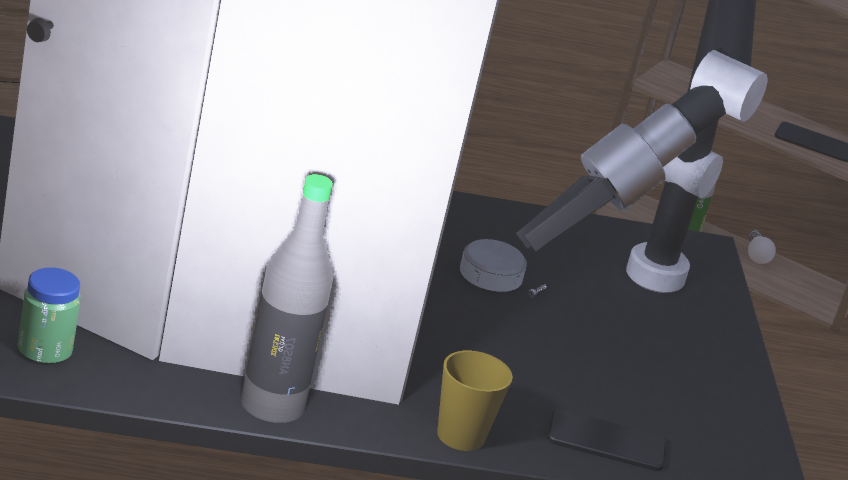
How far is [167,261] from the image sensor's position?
2.494 meters

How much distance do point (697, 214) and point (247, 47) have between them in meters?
2.195

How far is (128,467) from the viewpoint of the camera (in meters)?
3.457

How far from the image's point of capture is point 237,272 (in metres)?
2.505

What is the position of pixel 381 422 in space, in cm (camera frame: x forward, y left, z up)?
(255.3, 5.0, -21.4)

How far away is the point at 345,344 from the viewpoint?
2.551m

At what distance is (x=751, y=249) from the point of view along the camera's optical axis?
4.422 m

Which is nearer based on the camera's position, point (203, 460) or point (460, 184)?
point (203, 460)

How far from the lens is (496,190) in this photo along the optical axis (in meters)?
4.501

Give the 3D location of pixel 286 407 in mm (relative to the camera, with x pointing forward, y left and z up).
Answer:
(2502, 158, -192)

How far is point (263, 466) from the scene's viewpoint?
3532 millimetres

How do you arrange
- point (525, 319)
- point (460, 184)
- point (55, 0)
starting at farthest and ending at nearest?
point (460, 184) > point (525, 319) > point (55, 0)

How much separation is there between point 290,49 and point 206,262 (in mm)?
289

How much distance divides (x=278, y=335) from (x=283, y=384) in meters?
0.066

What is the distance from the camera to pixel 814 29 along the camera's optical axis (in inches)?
220.39

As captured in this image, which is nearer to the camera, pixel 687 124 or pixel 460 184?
pixel 687 124

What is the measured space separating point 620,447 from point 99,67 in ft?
2.488
